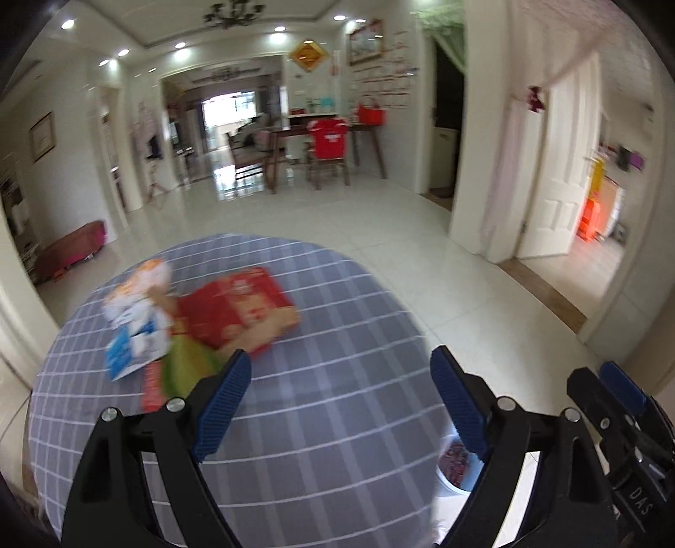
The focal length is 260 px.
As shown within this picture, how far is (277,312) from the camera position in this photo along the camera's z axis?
23.6 centimetres

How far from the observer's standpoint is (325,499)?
11.8cm

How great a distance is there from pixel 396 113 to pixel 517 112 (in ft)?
5.908

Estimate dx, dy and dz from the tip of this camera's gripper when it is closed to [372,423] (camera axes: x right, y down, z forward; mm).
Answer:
(23, 64, 33)

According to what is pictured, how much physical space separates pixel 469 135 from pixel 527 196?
0.550m

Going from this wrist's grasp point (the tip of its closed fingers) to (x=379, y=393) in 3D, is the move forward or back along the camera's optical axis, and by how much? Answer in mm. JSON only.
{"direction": "forward", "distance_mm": 57}

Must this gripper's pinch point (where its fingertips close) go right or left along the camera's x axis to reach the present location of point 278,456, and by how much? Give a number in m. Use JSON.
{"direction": "left", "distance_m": 0.042}

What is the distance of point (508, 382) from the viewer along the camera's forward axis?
88.7 cm

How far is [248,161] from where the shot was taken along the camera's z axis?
262.0 cm

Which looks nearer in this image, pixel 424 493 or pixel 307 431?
pixel 424 493

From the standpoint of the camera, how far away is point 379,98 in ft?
8.544

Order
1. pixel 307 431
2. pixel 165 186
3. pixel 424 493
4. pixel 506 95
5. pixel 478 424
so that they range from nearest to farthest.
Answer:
pixel 478 424 → pixel 424 493 → pixel 307 431 → pixel 506 95 → pixel 165 186

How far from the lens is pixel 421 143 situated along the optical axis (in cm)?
232.2

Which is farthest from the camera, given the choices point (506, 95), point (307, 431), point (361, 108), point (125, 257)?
point (361, 108)

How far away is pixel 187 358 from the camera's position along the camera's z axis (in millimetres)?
182

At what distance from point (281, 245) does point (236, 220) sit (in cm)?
206.8

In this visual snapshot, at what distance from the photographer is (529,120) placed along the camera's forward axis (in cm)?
96.9

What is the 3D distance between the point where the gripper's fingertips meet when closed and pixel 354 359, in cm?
9.5

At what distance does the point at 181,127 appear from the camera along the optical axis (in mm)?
3603

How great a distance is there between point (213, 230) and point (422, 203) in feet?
6.572

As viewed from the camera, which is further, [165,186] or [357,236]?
[165,186]

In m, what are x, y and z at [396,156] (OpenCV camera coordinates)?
(0.652, -1.469, 2.726)

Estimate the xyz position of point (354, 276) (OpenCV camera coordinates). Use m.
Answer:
(0.018, -0.007, 0.331)

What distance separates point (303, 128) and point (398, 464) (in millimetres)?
3043

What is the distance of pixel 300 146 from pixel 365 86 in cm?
146.8

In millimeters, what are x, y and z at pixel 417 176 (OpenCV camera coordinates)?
(819, -1134, 2549)

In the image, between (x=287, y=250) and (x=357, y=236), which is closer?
(x=287, y=250)
